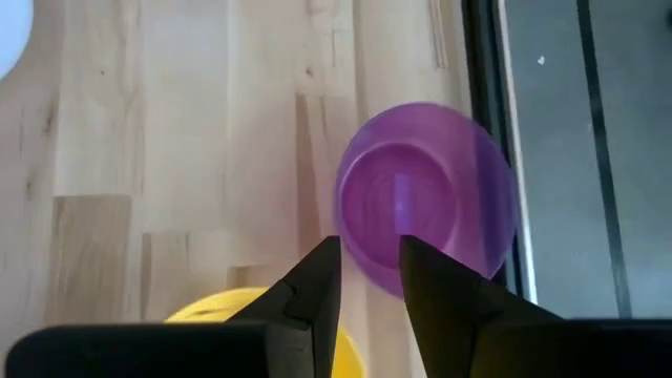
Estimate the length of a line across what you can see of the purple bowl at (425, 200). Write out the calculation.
Actual size: about 13.1 cm
Edge pixels: (336, 215), (510, 176)
Size in the image = sqrt((510 - 336)^2 + (215 - 176)^2) = 178 px
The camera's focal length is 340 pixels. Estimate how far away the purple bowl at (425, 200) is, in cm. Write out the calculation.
Depth = focal length * actual size / size in the image = 340 * 13.1 / 178 = 25.0 cm
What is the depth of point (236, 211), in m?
0.211
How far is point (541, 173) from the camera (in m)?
1.293
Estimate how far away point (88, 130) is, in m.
0.193
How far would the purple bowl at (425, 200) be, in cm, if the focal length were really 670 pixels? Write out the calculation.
Depth = focal length * actual size / size in the image = 670 * 13.1 / 178 = 49.3 cm
